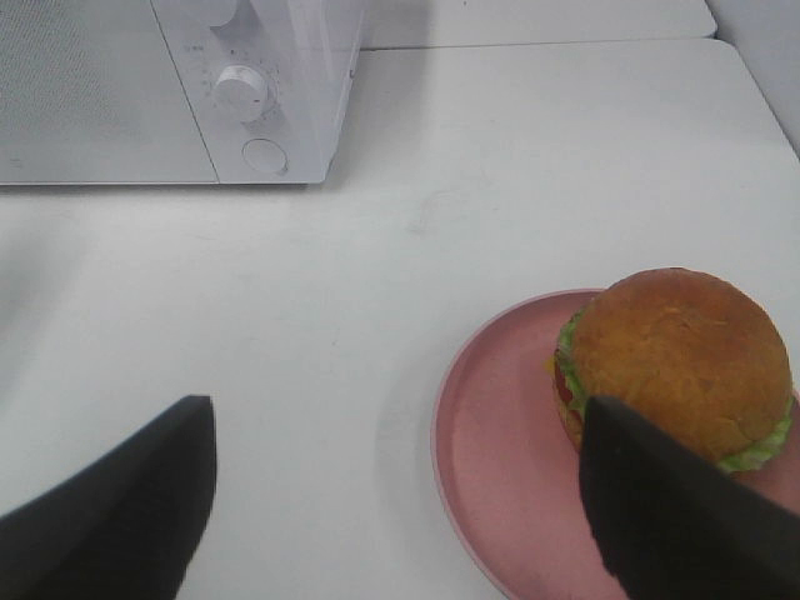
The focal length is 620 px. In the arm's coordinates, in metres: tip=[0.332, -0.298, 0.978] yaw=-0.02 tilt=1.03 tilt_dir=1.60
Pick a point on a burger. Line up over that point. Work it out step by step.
Burger: pixel (681, 363)
Where the gripper would land: below the image
Offset right in the image ≈ 0.122 m
Offset up in the image ≈ 0.094 m
Image right, in the arm's axes = (cos(yaw), sin(yaw)) = (cos(-0.02), sin(-0.02)) = (1.000, -0.020)
Image up, in the arm's axes = (-sin(yaw), cos(yaw)) = (0.020, 1.000)
Move = offset right × image right + offset up × image up = 0.122 × (1.000, -0.020) + 0.094 × (0.020, 1.000) = (0.124, 0.092) m
Goal = tip + move = (0.332, -0.298) + (0.124, 0.092) = (0.456, -0.206) m
Length of the move = √(0.124² + 0.092²) = 0.154 m
Lined up to begin with (within 0.02 m)? 0.154 ≥ 0.02, so no
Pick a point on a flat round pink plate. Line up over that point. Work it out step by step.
Flat round pink plate: pixel (500, 464)
Where the gripper would land: below the image
Offset right in the image ≈ 0.045 m
Offset up in the image ≈ 0.087 m
Image right, in the arm's axes = (cos(yaw), sin(yaw)) = (cos(-0.02), sin(-0.02)) = (1.000, -0.020)
Image up, in the arm's axes = (-sin(yaw), cos(yaw)) = (0.020, 1.000)
Move = offset right × image right + offset up × image up = 0.045 × (1.000, -0.020) + 0.087 × (0.020, 1.000) = (0.047, 0.086) m
Goal = tip + move = (0.332, -0.298) + (0.047, 0.086) = (0.379, -0.212) m
Length of the move = √(0.047² + 0.086²) = 0.098 m
Lined up to begin with (within 0.02 m)? 0.098 ≥ 0.02, so no
